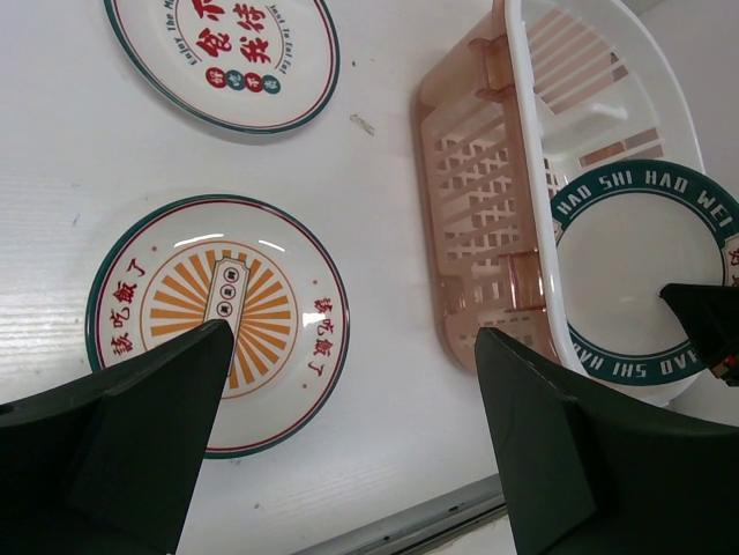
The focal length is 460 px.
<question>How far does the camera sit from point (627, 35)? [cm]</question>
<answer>48.9 centimeters</answer>
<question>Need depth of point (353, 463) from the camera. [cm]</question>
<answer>40.4 centimeters</answer>
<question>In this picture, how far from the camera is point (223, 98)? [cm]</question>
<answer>38.2 centimeters</answer>
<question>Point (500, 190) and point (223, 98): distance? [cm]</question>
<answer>24.6 centimeters</answer>
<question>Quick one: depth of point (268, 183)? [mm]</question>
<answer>398 millimeters</answer>
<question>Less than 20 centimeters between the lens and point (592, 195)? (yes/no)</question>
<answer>No</answer>
